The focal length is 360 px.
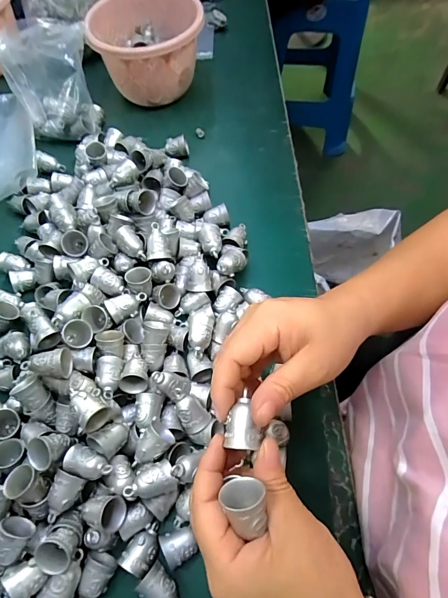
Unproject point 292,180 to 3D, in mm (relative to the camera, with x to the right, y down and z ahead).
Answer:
(83, -143, 463)

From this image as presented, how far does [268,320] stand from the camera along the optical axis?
22.3 cm

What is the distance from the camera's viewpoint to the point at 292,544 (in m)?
0.175

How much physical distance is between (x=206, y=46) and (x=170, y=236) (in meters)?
0.405

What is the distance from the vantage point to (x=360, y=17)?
3.675 feet

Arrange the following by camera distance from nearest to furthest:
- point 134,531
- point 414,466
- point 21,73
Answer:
1. point 414,466
2. point 134,531
3. point 21,73

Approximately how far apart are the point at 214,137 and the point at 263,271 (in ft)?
0.728

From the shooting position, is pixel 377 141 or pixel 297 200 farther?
pixel 377 141

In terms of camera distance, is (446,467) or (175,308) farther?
(175,308)

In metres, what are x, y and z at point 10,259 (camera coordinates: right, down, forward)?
(-0.235, -0.043, 0.395)

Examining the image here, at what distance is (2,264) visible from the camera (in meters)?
0.392

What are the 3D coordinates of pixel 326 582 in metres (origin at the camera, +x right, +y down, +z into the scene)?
(0.050, 0.139, 0.166)

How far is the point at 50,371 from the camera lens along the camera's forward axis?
0.280 m

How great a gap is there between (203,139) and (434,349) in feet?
1.327

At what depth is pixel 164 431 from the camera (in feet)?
0.931

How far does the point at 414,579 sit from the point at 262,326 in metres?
0.157

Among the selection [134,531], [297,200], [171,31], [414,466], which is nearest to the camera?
[414,466]

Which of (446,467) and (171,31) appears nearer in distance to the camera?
(446,467)

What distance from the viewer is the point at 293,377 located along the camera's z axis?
0.726ft

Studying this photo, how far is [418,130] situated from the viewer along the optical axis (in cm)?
146.5

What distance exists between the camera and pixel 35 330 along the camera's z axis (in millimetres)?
326

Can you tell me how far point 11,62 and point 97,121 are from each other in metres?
0.117

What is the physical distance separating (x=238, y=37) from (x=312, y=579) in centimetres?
71.5
